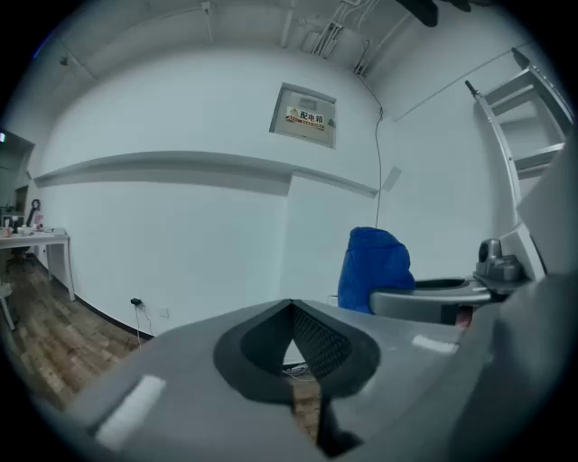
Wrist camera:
From the lens, the cloth @ [374, 268] is about 11.7 centimeters away.
The spot at [243, 271] is at a depth of 84.5 centimeters.
Measured from the camera, the spot at [253, 185] is 84.6 centimeters away.
